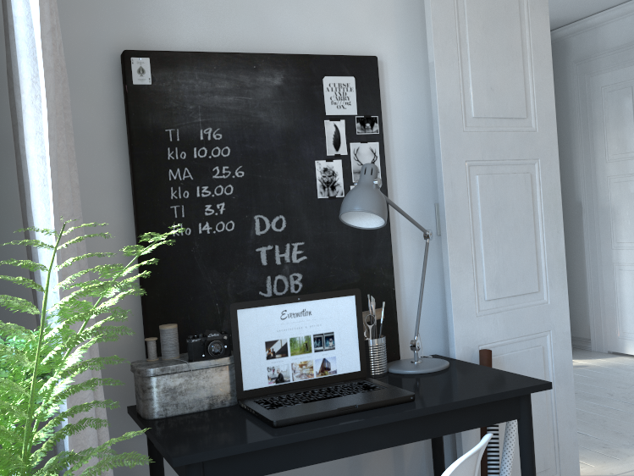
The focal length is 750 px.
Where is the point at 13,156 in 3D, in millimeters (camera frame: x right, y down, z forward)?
(-959, -258, 2394)

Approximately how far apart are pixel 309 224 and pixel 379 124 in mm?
484

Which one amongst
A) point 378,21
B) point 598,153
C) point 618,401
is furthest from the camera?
point 598,153

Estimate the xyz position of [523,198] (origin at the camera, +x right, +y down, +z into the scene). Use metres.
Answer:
(0.84, -0.16, 3.06)

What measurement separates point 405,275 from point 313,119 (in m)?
0.72

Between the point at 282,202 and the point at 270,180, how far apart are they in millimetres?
87

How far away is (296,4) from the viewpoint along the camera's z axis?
2784mm

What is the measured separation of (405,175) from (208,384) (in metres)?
1.20

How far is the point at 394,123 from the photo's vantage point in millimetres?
2944

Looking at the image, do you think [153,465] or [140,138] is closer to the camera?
[153,465]

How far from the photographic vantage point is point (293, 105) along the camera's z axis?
2715 mm

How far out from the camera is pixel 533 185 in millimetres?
3101

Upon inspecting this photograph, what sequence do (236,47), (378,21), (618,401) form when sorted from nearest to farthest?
(236,47) < (378,21) < (618,401)

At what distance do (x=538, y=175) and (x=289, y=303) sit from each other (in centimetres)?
135

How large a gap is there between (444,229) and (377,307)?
1.27 ft

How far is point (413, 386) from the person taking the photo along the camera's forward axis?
2.35 metres

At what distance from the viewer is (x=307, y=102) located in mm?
2736

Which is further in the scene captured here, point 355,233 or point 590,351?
point 590,351

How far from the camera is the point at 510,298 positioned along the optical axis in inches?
119

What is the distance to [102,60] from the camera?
8.22ft

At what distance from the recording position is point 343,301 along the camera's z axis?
2.42m

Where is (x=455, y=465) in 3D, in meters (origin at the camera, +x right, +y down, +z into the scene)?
(0.27, 0.44, 1.43)

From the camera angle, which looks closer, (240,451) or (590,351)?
(240,451)
